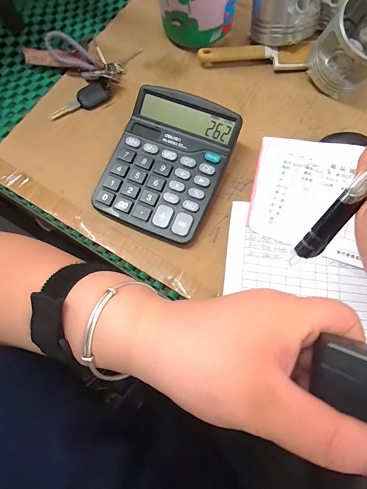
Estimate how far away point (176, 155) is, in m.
0.267
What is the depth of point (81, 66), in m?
0.327
